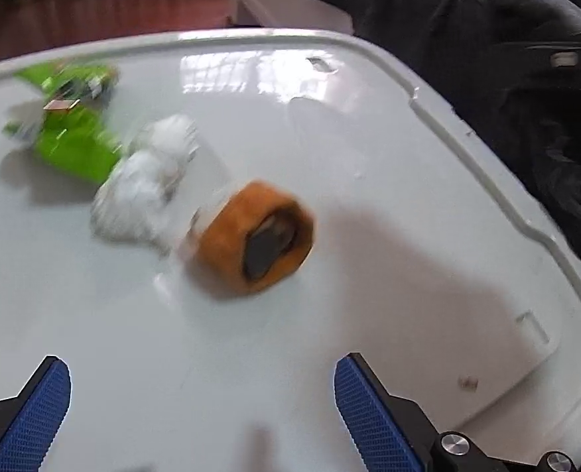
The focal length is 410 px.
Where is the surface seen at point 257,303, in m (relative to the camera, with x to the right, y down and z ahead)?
(-0.015, 0.031, 0.190)

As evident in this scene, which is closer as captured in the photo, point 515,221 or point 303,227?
point 303,227

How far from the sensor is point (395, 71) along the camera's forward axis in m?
0.387

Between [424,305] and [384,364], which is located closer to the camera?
[384,364]

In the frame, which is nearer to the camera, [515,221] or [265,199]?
[265,199]

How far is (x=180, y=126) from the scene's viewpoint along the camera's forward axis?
232 mm

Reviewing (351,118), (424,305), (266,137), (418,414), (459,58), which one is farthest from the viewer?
(459,58)

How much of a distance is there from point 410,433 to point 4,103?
1.107 feet

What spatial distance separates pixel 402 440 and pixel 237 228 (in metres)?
0.118

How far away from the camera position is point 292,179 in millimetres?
252

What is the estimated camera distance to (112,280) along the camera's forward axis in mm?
179

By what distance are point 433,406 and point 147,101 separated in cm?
27.2

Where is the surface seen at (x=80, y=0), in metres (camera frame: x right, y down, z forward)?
(-0.845, -1.053, 1.388)

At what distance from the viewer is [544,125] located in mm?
311

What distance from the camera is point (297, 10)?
845 millimetres

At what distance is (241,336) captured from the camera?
0.176 metres

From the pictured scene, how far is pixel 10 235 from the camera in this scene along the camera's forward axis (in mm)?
181

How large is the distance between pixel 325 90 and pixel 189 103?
12.0cm

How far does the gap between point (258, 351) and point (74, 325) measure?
3.28 inches

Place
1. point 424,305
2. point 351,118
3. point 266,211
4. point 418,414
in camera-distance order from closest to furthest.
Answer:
point 418,414 < point 266,211 < point 424,305 < point 351,118

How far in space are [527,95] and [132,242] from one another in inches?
14.24

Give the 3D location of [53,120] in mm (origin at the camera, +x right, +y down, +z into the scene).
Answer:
(-116, -60, 174)

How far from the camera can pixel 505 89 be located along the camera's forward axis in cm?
33.9
